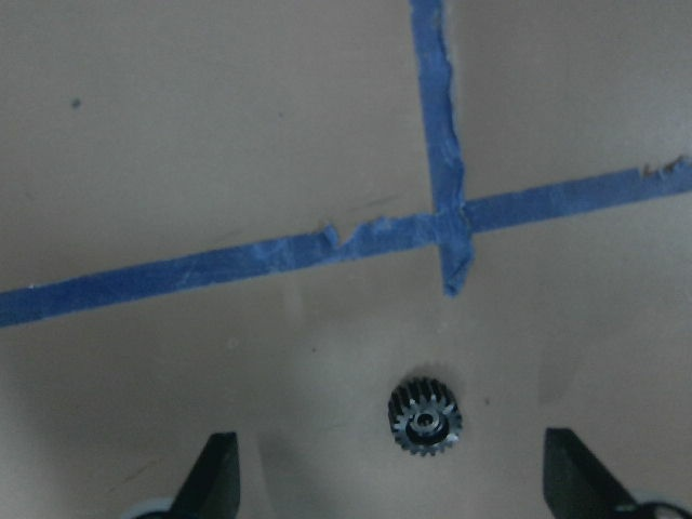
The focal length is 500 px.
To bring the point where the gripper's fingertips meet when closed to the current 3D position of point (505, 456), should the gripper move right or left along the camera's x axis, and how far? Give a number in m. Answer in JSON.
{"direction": "right", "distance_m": 0.041}

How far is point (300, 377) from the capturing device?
156 mm

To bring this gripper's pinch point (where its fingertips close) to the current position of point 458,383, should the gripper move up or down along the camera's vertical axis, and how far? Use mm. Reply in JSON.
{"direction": "up", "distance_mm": 18}

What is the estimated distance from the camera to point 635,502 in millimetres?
113

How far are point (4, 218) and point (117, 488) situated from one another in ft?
0.302

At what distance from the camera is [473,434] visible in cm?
16.7

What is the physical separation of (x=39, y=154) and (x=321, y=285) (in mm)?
83

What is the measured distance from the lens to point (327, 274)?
14.7cm

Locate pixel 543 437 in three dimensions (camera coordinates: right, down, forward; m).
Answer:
(0.065, 0.060, 0.169)

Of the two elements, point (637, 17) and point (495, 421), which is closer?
point (637, 17)

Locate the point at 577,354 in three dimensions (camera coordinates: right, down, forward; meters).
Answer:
(0.073, 0.031, 0.160)

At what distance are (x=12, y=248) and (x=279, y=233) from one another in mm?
74

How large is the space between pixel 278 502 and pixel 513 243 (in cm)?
11.5

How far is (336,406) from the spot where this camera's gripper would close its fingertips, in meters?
0.020

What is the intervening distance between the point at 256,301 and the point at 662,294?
125mm

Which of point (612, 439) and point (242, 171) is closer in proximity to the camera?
point (242, 171)

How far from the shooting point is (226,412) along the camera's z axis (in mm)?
158

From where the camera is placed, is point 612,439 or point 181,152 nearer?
point 181,152

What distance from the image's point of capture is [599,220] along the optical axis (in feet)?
0.483

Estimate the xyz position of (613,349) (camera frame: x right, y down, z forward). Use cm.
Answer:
(8.4, 2.9, 16.0)

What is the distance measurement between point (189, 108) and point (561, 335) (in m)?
0.129

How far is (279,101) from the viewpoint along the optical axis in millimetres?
132

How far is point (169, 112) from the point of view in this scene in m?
0.131

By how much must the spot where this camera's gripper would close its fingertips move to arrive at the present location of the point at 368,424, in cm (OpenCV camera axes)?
(-0.6, -0.5, 0.2)

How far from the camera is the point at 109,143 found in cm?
13.2
